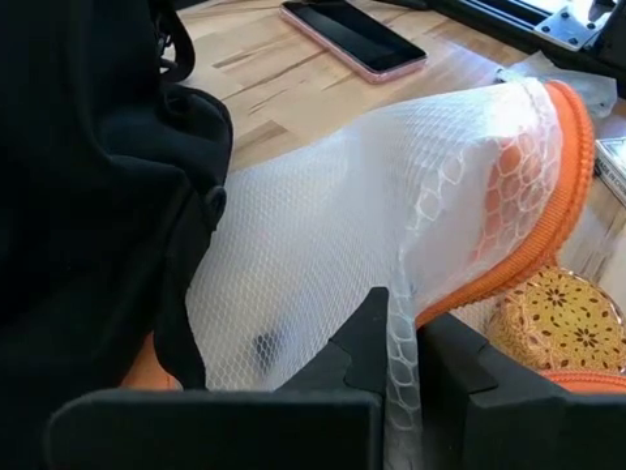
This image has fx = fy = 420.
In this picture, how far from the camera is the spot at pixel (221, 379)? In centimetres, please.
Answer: 18.7 centimeters
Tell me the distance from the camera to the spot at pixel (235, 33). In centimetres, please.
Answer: 40.6 centimeters
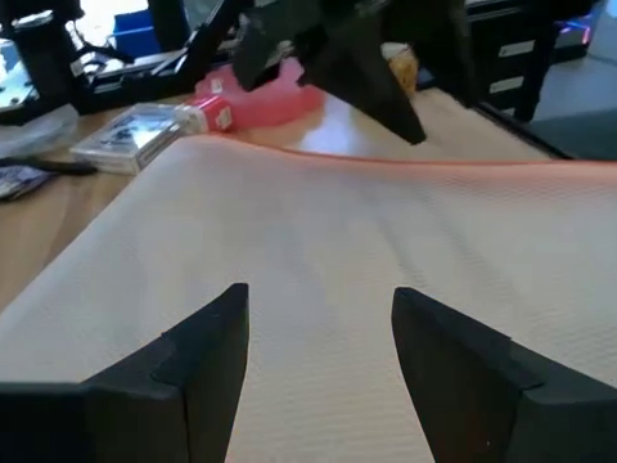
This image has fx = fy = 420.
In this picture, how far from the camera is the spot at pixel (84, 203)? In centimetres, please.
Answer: 30.0 centimeters
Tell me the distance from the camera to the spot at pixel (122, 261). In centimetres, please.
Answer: 24.7 centimeters
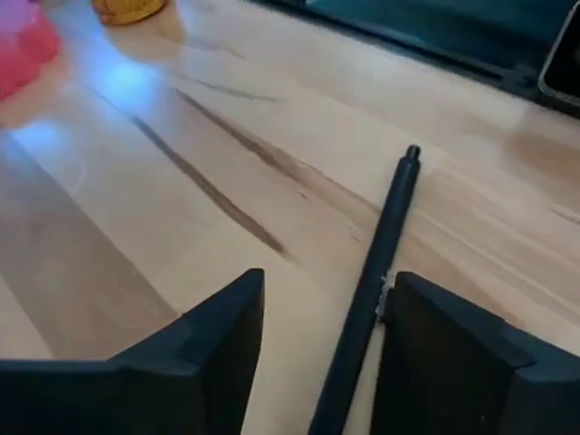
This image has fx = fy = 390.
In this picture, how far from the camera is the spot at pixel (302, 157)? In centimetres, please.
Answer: 19.4 centimeters
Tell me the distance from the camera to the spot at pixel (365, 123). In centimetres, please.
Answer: 20.1 centimeters
